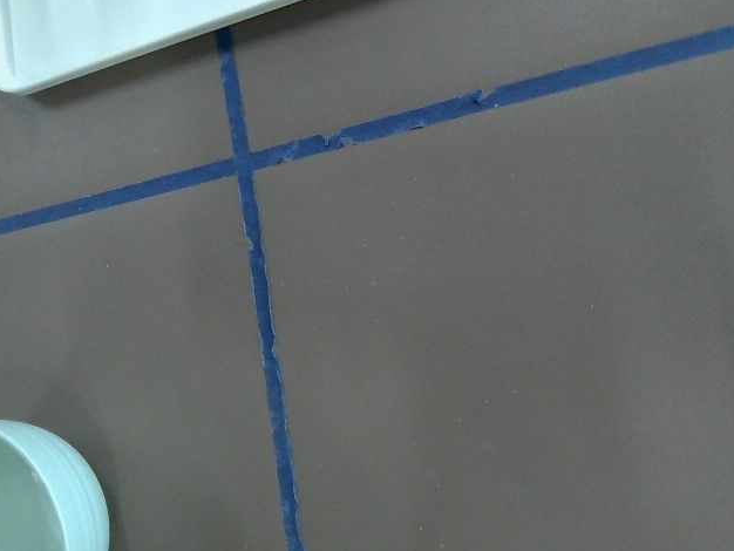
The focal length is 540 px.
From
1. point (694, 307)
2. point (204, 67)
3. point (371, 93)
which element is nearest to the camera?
point (694, 307)

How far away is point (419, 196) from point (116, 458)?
0.769 ft

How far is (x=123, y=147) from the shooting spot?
0.326 m

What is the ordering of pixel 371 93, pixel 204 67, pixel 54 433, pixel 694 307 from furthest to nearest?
pixel 54 433
pixel 204 67
pixel 371 93
pixel 694 307

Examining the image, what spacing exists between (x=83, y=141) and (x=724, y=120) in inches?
13.59

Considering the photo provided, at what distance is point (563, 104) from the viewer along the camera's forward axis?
0.253m

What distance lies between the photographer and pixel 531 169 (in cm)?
25.6

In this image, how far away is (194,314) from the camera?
12.17 inches

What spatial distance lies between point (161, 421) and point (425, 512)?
0.158 metres

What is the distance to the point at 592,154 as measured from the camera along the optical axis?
9.78 inches

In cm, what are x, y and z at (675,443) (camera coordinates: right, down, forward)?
(13.5, 7.4, 23.6)

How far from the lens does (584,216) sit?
0.816ft

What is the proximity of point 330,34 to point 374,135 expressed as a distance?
2.41 inches

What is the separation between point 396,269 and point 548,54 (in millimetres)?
125

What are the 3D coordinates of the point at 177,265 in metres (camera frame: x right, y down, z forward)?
(-0.109, -0.006, 0.313)

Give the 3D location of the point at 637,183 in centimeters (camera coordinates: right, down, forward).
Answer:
(12.1, -4.1, 24.3)

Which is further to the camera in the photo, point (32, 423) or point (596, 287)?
point (32, 423)

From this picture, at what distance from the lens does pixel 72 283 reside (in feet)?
1.100

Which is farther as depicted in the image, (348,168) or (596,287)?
(348,168)

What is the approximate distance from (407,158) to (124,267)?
0.592 feet

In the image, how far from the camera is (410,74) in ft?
0.901

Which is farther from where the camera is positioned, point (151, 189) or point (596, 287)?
point (151, 189)

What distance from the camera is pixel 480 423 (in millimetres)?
260
